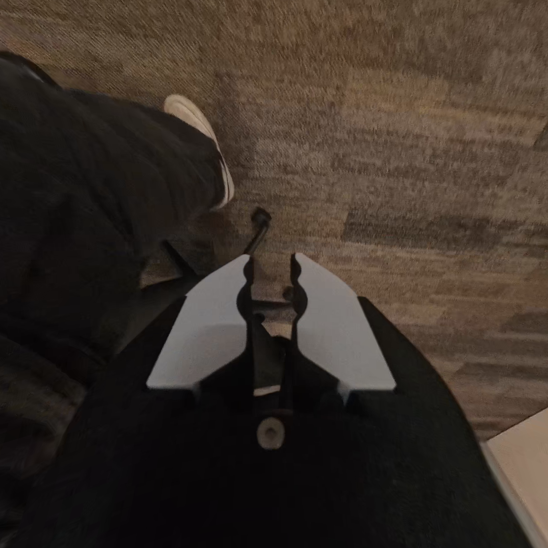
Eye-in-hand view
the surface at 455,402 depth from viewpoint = 6 centimetres
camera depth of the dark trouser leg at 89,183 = 23 centimetres
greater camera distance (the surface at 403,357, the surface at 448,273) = the surface at 448,273
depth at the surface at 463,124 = 67 centimetres
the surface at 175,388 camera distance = 6 centimetres
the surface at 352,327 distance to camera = 8 centimetres
